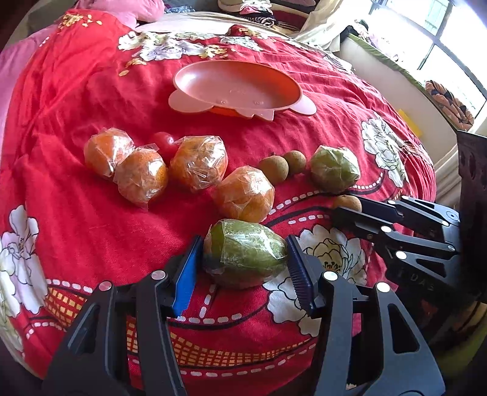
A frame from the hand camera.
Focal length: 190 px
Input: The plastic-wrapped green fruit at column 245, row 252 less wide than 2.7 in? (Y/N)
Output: Y
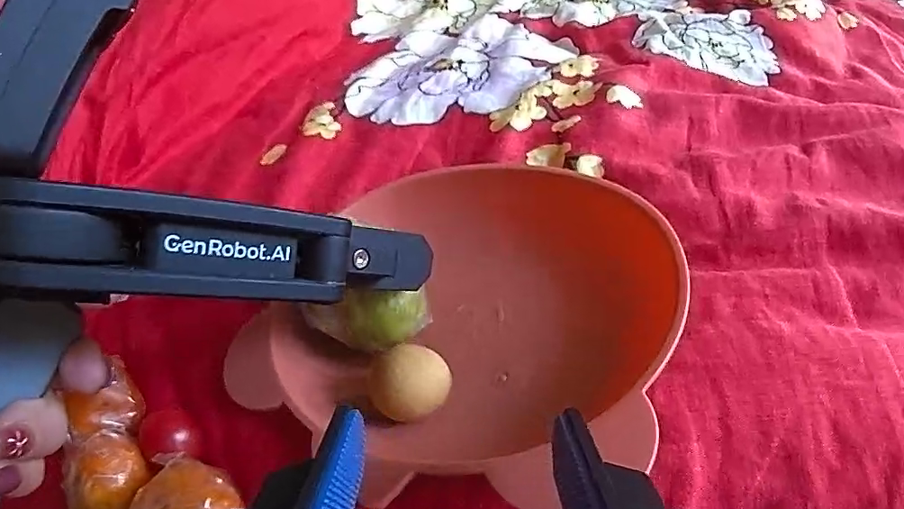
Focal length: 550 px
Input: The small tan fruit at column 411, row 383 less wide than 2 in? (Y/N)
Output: Y
